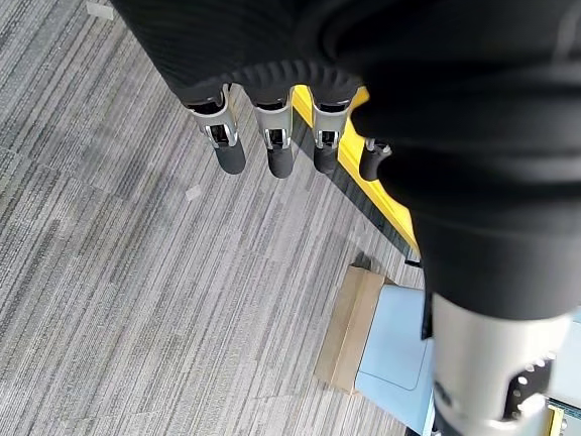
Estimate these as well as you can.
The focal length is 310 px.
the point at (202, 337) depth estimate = 65cm
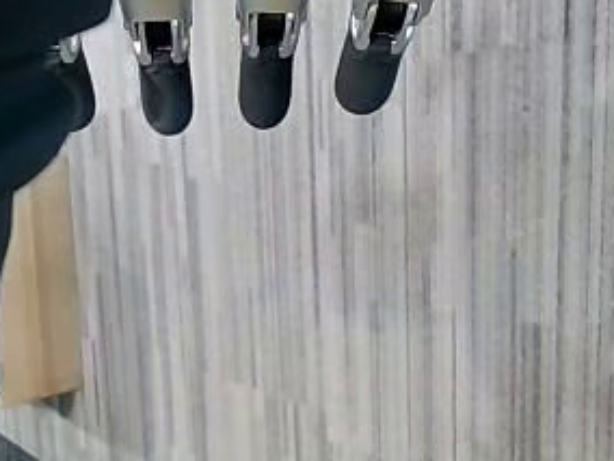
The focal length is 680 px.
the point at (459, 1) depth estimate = 56cm
